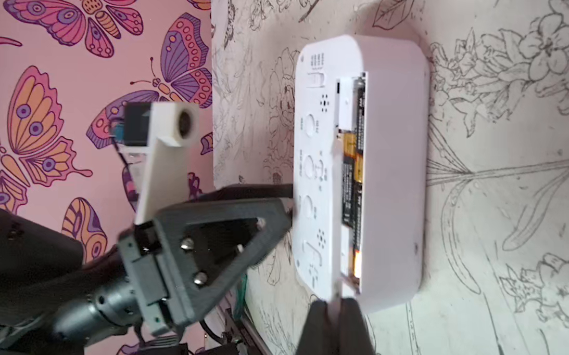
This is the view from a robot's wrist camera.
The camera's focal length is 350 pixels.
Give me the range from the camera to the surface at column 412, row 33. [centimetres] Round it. About 18 cm from the camera.
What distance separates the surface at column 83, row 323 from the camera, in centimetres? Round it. Estimated at 29 cm.
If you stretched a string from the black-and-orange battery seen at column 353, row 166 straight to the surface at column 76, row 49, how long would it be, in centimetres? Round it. Close to 67 cm.
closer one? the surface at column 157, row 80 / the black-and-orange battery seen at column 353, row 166 The black-and-orange battery seen at column 353, row 166 is nearer.
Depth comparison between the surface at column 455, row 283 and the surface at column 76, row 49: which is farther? It's the surface at column 76, row 49.
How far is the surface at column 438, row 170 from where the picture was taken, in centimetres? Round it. That's 18 cm.
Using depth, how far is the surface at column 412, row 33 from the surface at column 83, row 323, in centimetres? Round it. ~29 cm
